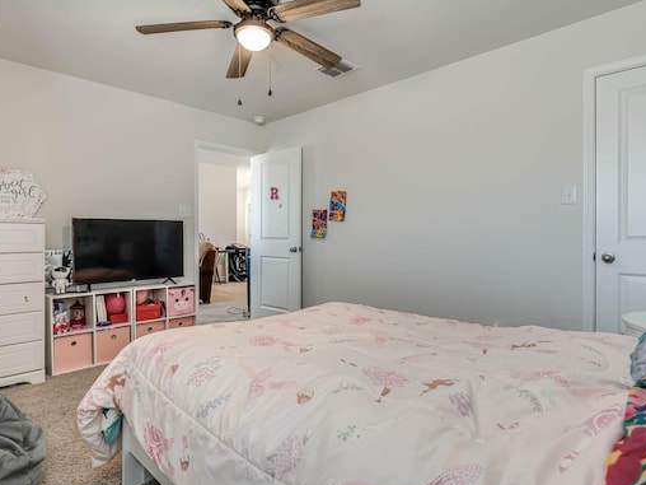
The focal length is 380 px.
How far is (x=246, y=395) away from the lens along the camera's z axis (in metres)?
1.02

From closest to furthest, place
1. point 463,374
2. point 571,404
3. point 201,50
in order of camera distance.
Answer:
1. point 571,404
2. point 463,374
3. point 201,50

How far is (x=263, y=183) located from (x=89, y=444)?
332cm

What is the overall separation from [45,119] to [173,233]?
4.58 feet

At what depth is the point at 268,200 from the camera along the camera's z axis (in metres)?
4.44

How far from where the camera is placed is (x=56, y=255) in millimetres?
3129

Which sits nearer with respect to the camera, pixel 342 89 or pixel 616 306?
pixel 616 306

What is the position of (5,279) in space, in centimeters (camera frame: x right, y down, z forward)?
(-223, 26, 264)

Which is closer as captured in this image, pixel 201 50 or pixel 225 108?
pixel 201 50

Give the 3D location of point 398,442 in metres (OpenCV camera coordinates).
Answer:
(0.14, 0.38, 0.73)

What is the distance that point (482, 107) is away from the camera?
2.89 metres

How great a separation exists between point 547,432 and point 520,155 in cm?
243

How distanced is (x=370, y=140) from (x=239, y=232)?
6761 mm

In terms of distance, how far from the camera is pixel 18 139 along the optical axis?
9.85ft

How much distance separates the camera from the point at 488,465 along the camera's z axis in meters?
0.64

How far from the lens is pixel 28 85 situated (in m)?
3.04

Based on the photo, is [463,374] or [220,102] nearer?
[463,374]

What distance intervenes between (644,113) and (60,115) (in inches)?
167

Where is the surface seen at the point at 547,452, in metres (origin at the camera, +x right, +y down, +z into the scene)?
(0.37, 0.34, 0.63)

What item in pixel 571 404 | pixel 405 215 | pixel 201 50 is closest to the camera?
pixel 571 404

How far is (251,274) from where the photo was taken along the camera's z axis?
4655mm

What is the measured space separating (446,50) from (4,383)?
13.0ft

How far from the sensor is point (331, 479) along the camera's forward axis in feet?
2.41
